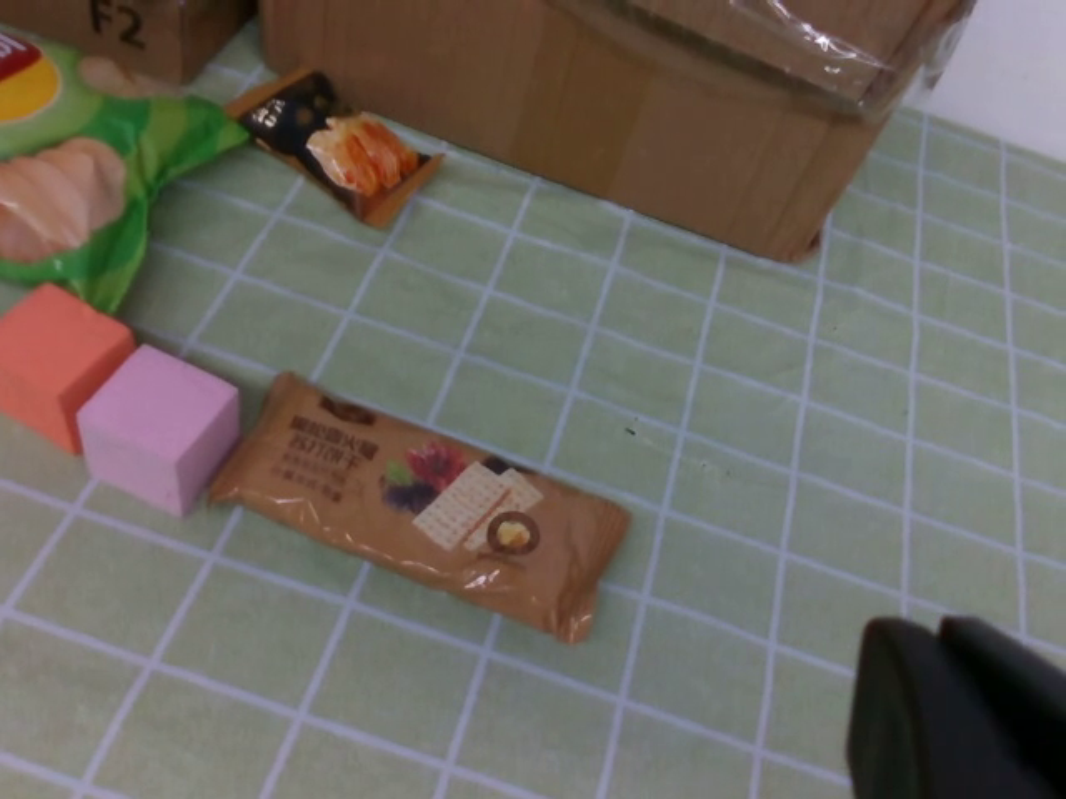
Q: How wide does the hand have to open to take the pink block at column 160, row 425 (cm)? Number only.
A: 4.5
Q: From end to end, how long is the brown biscuit packet at column 390, row 491 (cm)? Number only.
A: 13.1
Q: distance from the orange block at column 60, row 348 to the brown biscuit packet at column 390, row 491 (cm)? Number only.
A: 11.6
